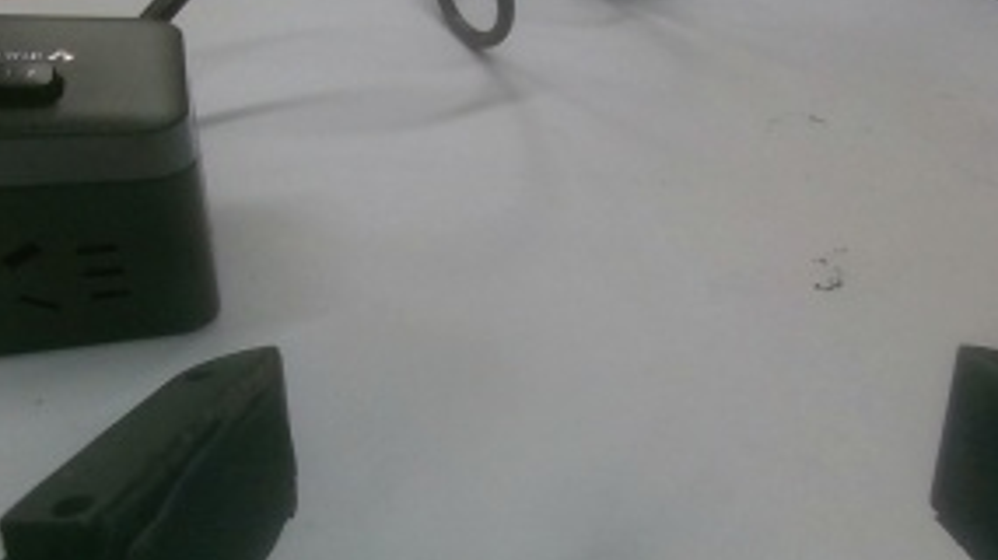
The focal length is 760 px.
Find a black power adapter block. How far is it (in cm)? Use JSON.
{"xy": [15, 117], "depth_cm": 14.7}
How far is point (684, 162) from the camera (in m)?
0.30
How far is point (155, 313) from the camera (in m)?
0.18
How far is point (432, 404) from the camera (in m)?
0.19
